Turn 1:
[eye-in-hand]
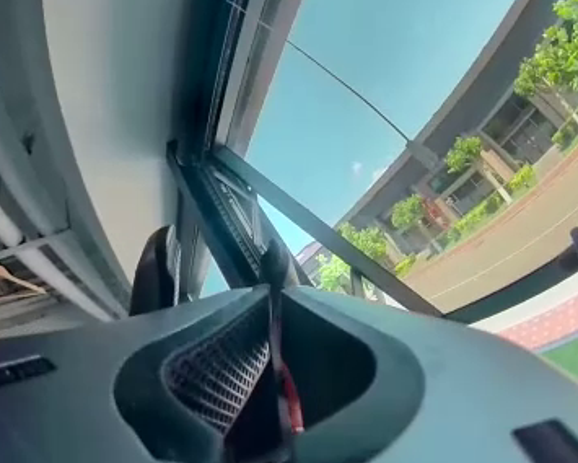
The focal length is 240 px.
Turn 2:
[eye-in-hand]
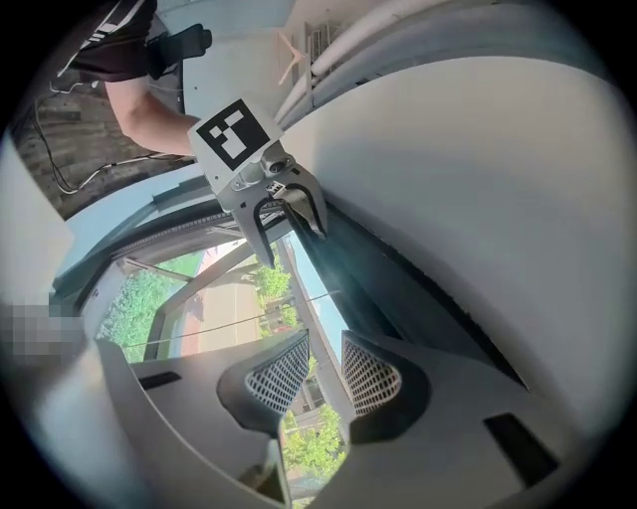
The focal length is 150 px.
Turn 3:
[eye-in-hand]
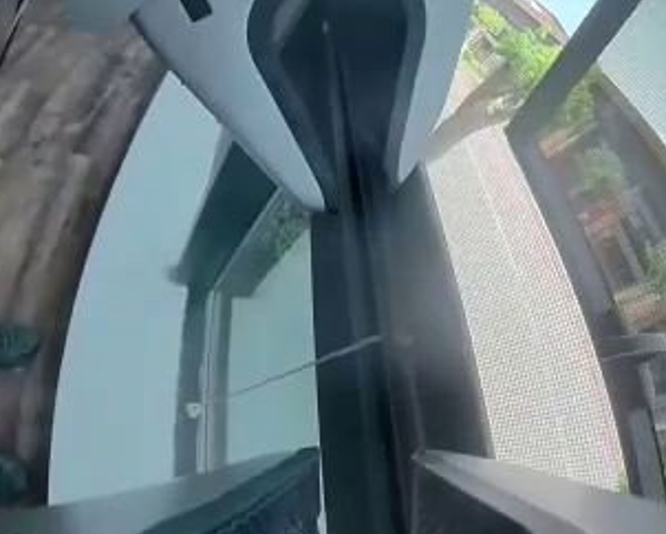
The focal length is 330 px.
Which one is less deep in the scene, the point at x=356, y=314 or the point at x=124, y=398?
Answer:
the point at x=356, y=314
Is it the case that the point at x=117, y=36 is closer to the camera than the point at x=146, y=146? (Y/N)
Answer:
N
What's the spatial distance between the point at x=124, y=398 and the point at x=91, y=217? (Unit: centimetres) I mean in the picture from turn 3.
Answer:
roughly 59.2 cm
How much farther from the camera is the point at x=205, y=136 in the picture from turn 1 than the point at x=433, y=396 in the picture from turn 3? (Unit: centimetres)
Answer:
38.8 cm
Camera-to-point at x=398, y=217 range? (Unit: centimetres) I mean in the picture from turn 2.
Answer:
roughly 20.5 cm
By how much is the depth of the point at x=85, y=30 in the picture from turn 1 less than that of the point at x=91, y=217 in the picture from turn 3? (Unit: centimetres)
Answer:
72.4 cm
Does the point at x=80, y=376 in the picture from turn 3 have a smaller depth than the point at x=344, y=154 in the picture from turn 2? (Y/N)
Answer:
N
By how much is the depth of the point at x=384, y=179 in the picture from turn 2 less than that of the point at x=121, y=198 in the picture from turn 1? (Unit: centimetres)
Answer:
46.6 cm
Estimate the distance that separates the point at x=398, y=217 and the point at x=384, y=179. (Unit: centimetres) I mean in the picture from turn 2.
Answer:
roughly 6.3 cm
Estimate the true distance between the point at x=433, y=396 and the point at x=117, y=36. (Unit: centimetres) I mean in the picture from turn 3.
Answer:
roughly 204.8 cm
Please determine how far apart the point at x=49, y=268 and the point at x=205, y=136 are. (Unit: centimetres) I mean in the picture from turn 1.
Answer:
roughly 138.1 cm
